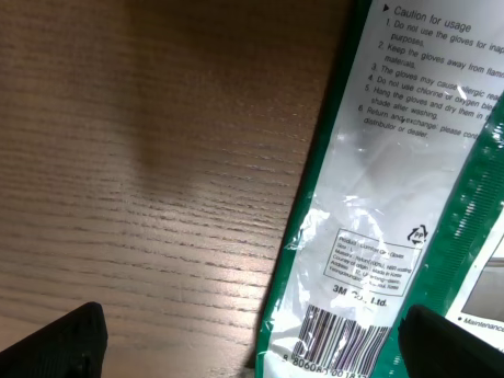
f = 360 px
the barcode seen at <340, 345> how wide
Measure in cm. 3.5
